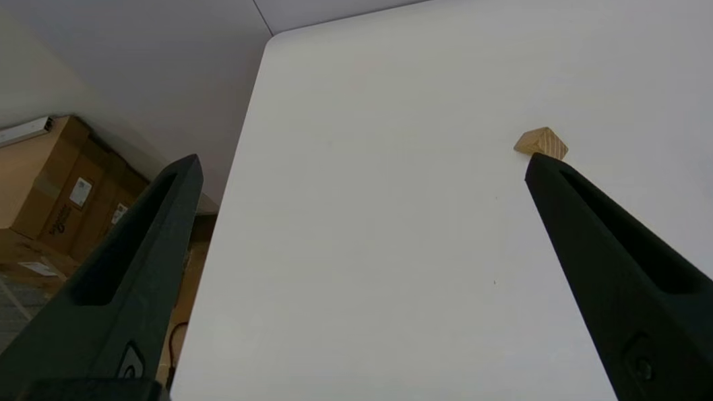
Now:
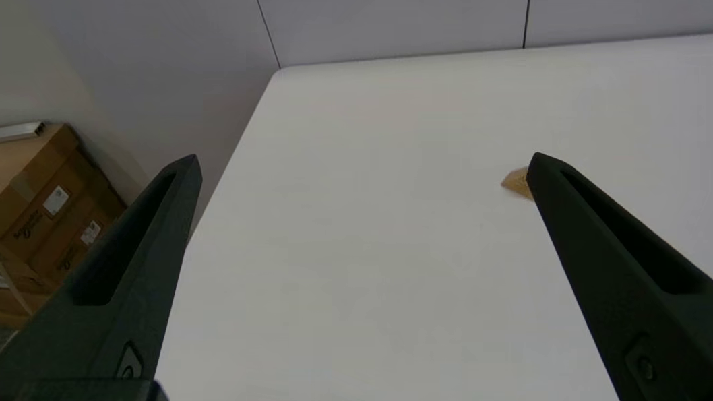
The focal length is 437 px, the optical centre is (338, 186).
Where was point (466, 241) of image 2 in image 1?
[481, 215]
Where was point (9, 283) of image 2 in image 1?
[56, 272]
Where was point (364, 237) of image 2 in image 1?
[379, 220]
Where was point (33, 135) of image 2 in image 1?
[43, 131]
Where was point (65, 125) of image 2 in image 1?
[72, 117]
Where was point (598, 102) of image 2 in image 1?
[615, 38]
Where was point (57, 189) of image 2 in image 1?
[79, 180]
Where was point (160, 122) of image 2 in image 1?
[163, 103]
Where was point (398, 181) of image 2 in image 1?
[407, 155]
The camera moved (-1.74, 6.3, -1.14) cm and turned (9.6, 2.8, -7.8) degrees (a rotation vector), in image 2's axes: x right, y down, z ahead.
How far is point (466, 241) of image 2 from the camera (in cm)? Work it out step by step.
Same point in image 1: (481, 215)
Lens distortion: small
Without the rotation = (481, 215) rotated by (-9.6, -2.8, 7.8) degrees = (451, 307)
Shift in y = 307 − 241 = 66 px
Pixels from centre = 307 − 186 = 121 px
Depth = (focal length × move down − pixels from centre × move ahead) / shift = (437 × 6.3 − 121 × (-1.14)) / 66 = (2753.1 − (-137.94)) / 66 = 2891.04 / 66 = 43.8 cm
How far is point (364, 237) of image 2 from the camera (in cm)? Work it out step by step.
Same point in image 1: (379, 220)
Lens distortion: small
Without the rotation = (379, 220) rotated by (-9.6, -2.8, 7.8) degrees = (348, 299)
Shift in y = 299 − 237 = 62 px
Pixels from centre = 299 − 186 = 113 px
Depth = (focal length × move down − pixels from centre × move ahead) / shift = (437 × 6.3 − 113 × (-1.14)) / 62 = (2753.1 − (-128.82)) / 62 = 2881.92 / 62 = 46.5 cm
